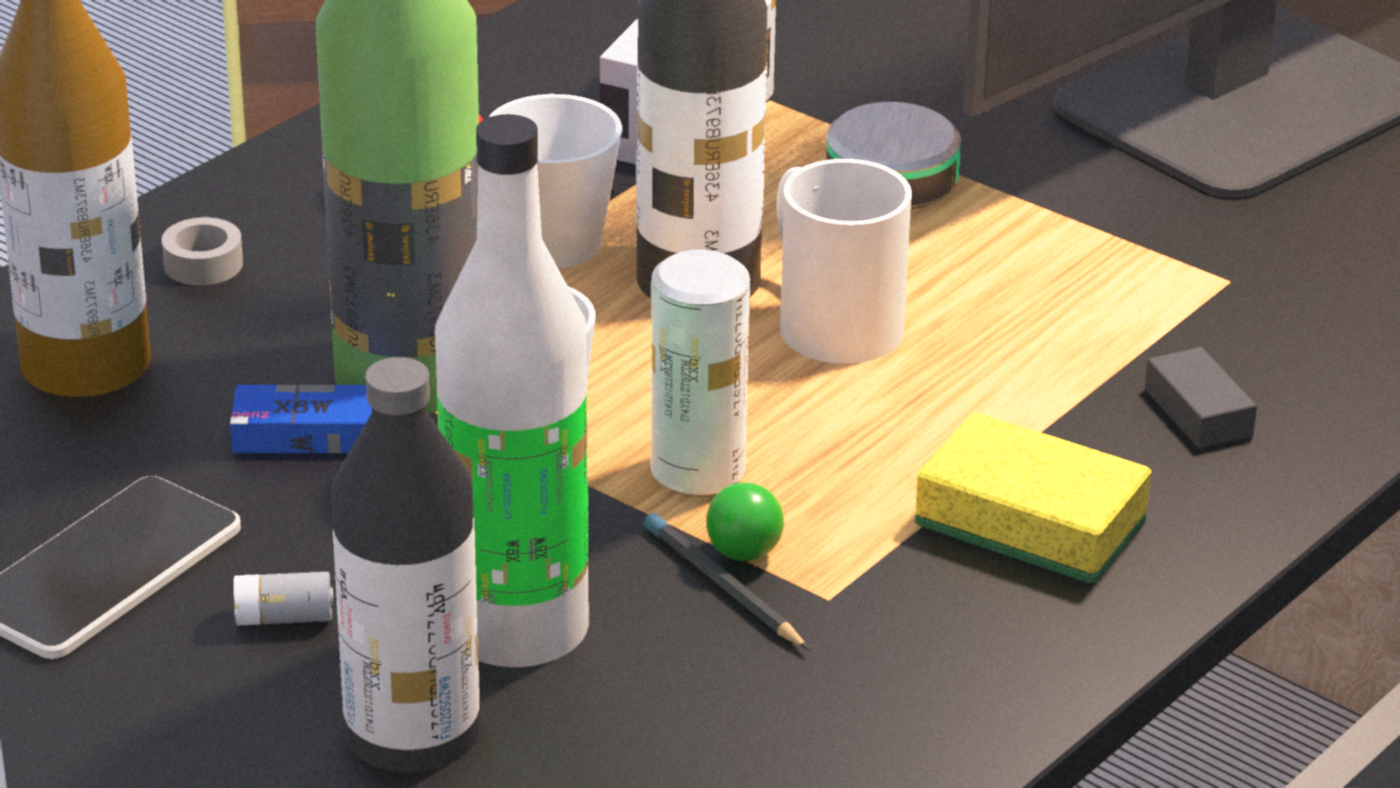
### closest to cam between the bottle located at (405,582) and the box located at (298,418)?
the bottle

### At what distance from the camera does the spot at (1094,476) appear?
1.9 metres

### Quick one: depth of the spot at (1203,440)?
2.0 metres

### Please report the distance between the lens and the phone located at (108,564).
1.9 metres

### Which is closer to the camera if you compare the spot at (1387,628) and the spot at (986,754)?
the spot at (986,754)

